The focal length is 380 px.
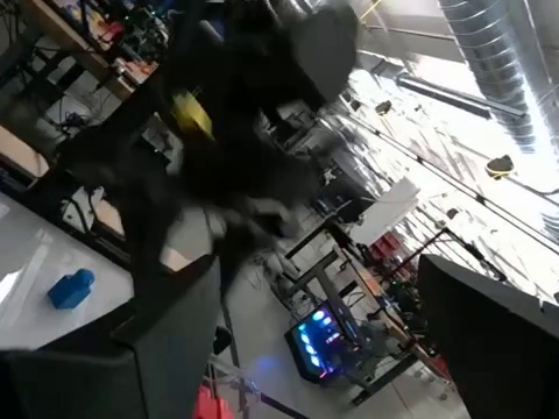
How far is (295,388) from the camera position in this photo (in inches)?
114.69

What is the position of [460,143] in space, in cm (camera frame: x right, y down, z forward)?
(227.4, -82.7, 473.1)

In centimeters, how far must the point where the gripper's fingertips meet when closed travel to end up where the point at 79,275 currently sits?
49.9

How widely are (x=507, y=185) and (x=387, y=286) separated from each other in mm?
1914

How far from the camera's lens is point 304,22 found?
235 millimetres

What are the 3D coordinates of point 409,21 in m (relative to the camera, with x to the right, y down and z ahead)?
(1.456, -2.109, 4.206)

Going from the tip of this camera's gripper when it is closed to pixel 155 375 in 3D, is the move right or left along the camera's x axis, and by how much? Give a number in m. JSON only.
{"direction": "left", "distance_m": 0.031}

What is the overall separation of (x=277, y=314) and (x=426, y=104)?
3.232 m

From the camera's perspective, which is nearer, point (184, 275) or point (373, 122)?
point (184, 275)

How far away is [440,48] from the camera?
4078 mm

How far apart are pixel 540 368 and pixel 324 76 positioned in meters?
0.214

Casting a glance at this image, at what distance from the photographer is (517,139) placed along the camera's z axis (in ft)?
11.300

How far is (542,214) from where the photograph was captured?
4.032m

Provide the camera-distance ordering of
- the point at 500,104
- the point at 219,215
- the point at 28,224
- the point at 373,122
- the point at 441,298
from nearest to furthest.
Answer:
the point at 441,298 < the point at 219,215 < the point at 28,224 < the point at 500,104 < the point at 373,122

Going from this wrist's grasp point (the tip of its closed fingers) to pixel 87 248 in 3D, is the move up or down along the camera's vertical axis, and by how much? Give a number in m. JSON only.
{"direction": "down", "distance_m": 0.050}

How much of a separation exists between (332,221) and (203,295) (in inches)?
164.99

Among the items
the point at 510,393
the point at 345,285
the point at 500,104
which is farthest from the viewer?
the point at 345,285

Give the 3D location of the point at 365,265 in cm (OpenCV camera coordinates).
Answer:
(88.1, 58.1, 390.0)

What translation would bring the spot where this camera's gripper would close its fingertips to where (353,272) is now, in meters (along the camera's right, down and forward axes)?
(0.711, 0.599, 3.581)

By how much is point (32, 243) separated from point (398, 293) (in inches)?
138.40

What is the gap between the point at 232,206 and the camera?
0.276 metres

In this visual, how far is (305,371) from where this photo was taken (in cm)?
320.7

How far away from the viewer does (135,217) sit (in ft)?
0.837

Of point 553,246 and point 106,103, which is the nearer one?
point 106,103

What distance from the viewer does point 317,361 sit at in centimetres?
323.3

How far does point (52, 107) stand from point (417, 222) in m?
4.037
